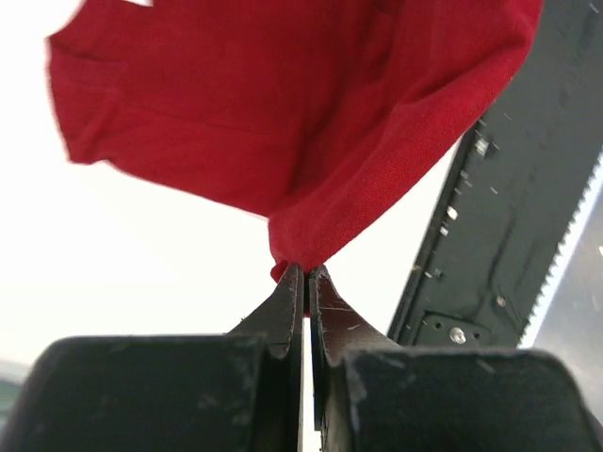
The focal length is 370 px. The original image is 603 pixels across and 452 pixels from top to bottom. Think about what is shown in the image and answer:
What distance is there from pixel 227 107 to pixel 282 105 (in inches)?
1.85

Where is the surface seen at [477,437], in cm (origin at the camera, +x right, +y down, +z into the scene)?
(1.4, 1.7, 2.9)

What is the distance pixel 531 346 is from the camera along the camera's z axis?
37.0cm

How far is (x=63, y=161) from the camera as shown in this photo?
322mm

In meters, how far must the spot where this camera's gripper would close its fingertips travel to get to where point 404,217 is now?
0.216

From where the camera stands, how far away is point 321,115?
319 mm

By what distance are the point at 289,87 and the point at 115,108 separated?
14.8 centimetres

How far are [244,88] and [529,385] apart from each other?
320mm

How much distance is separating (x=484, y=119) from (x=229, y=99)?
8.91 inches

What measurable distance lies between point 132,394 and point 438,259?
0.350 meters

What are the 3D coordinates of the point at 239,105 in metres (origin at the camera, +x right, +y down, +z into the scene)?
(-0.057, -0.104, 0.316)

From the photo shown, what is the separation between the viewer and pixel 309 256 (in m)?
0.142

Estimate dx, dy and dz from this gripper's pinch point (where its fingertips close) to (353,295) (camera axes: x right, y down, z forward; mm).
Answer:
(45, 47, 208)

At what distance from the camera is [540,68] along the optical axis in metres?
0.317

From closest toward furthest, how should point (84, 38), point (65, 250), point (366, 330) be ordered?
point (366, 330), point (84, 38), point (65, 250)

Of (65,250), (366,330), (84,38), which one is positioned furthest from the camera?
(65,250)

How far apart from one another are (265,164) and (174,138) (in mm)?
80

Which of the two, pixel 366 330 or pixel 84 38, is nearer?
pixel 366 330

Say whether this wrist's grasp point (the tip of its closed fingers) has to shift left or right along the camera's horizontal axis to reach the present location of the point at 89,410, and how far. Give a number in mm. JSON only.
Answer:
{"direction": "left", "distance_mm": 19}

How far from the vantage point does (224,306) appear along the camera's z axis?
0.354 metres

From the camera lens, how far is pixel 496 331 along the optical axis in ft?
1.193

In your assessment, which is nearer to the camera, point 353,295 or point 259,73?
point 259,73

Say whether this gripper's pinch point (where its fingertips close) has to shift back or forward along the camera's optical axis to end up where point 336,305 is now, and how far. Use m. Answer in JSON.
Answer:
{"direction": "back", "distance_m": 0.051}

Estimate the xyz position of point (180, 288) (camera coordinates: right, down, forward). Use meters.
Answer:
(-0.120, 0.059, 0.349)

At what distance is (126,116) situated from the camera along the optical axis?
30.8 cm

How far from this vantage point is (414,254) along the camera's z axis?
35.1cm

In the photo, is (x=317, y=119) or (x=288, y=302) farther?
(x=317, y=119)
